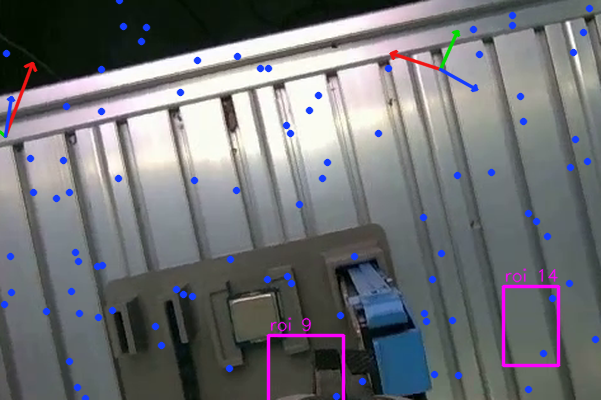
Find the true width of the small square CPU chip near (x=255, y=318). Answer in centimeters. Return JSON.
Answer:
{"answer_cm": 3.4}
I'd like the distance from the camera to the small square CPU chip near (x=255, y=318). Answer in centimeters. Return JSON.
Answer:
{"answer_cm": 34.9}
